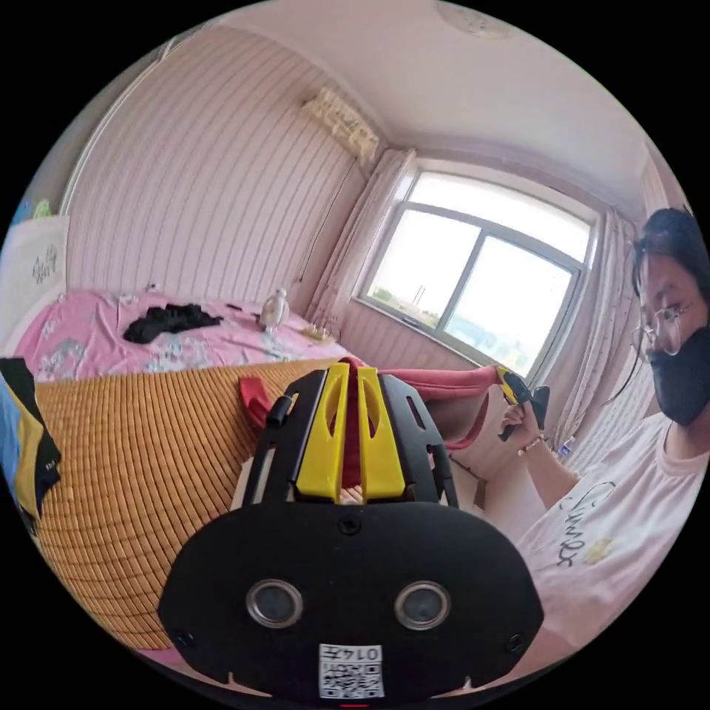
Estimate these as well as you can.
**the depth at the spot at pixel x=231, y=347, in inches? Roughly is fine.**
The depth is 44 inches.

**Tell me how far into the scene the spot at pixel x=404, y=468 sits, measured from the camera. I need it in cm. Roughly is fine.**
Roughly 7 centimetres.

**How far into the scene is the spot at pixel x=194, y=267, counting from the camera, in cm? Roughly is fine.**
135 centimetres or so.

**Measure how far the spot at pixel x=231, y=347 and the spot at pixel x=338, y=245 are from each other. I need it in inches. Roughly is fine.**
Estimated: 73 inches.

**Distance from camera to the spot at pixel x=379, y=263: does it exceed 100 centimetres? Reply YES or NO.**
YES

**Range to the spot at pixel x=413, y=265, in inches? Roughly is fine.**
It's 89 inches away.

